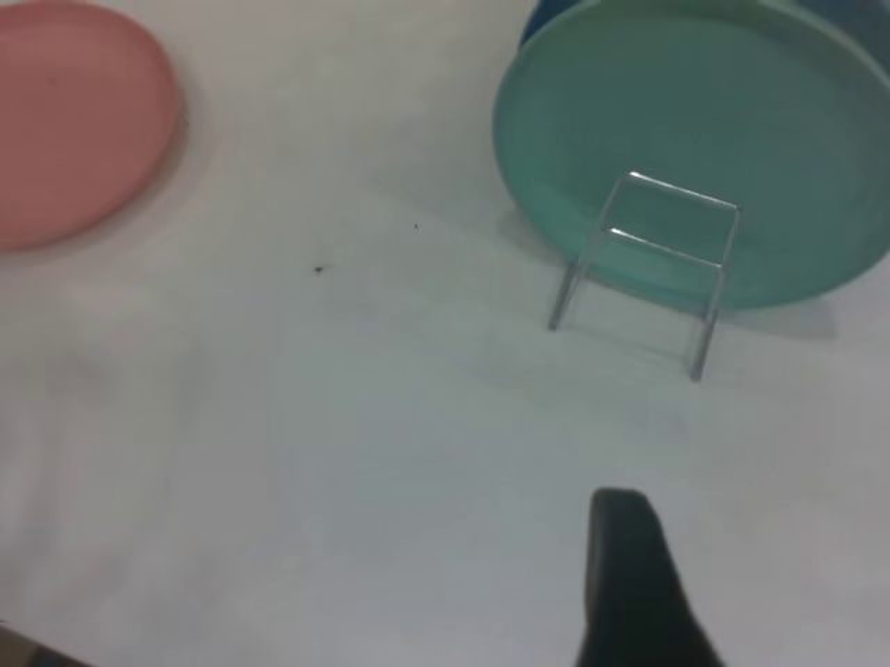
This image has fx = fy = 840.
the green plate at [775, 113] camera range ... 393 mm.
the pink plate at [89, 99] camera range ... 579 mm.
